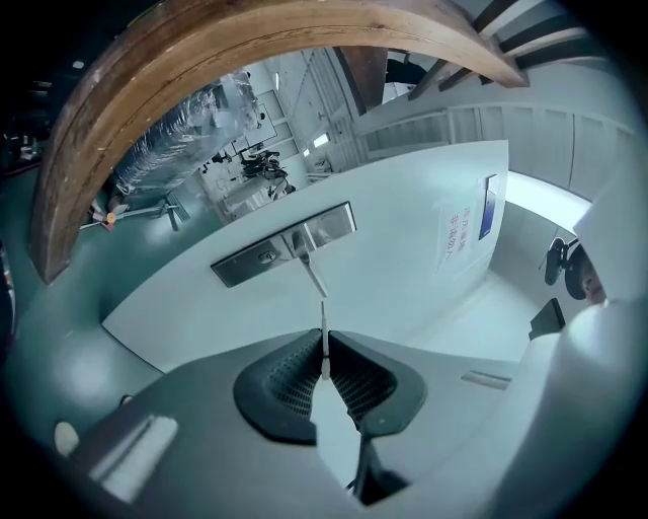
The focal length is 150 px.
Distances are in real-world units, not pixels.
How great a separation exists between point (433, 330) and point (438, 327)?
0.122 feet

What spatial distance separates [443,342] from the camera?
0.634 metres

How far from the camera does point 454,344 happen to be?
1.980 feet

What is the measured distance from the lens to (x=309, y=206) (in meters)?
0.287

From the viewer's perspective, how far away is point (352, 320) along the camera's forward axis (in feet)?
1.656

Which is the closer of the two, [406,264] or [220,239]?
[220,239]

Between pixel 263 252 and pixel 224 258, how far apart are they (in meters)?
0.087

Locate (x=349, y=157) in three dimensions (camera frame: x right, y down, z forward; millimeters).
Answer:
(480, -1771, 2435)

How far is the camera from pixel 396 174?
296 millimetres

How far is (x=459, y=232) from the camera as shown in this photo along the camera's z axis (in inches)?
17.84

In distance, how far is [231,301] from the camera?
34.4 centimetres

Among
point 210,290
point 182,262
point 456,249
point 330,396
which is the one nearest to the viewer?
point 182,262

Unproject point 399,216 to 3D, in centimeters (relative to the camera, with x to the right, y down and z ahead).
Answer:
(19.1, -10.0, 35.2)

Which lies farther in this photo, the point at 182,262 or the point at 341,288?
the point at 341,288

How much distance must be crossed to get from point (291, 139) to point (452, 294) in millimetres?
4174

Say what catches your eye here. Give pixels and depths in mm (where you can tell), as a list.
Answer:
- lock plate [284,243]: 303 mm
- thin metal key [325,341]

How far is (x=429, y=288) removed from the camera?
1.827ft

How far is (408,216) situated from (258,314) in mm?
478
